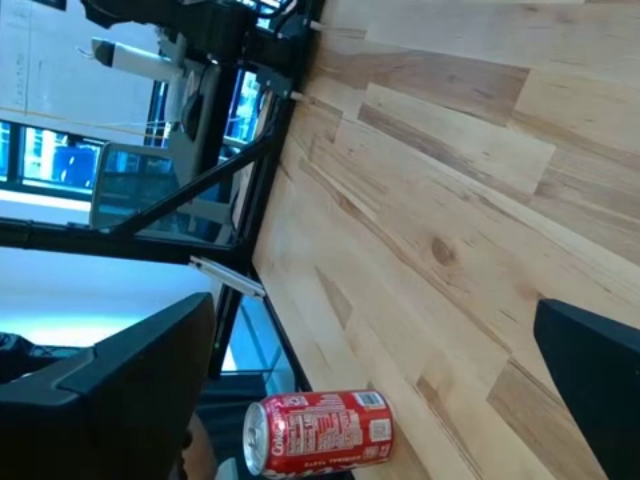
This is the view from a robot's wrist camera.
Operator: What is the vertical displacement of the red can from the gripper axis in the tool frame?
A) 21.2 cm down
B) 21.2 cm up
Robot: A)
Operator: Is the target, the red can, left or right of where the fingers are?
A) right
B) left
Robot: B)
